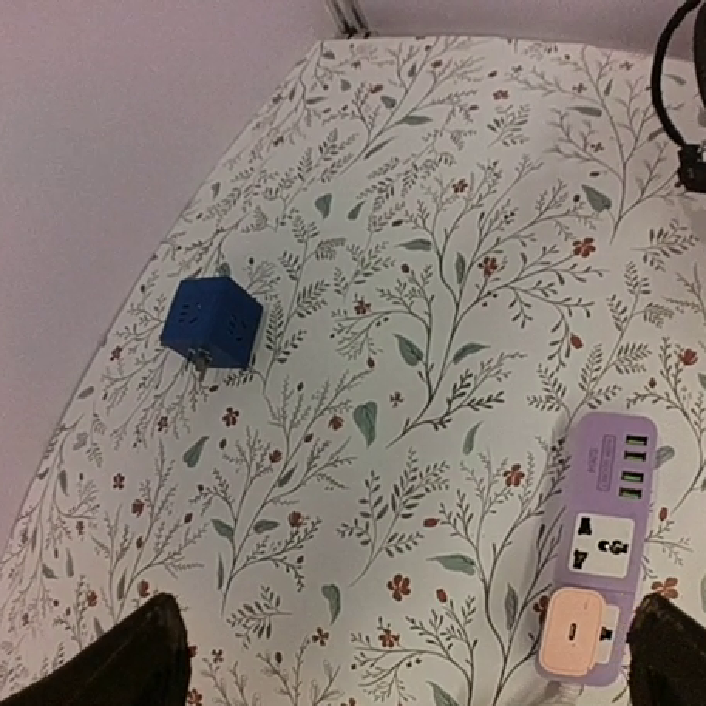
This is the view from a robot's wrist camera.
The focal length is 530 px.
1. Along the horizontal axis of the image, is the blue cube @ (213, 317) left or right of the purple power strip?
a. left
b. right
a
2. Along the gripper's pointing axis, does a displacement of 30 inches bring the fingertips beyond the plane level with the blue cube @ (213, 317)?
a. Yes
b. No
a
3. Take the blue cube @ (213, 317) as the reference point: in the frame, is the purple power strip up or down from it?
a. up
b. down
b
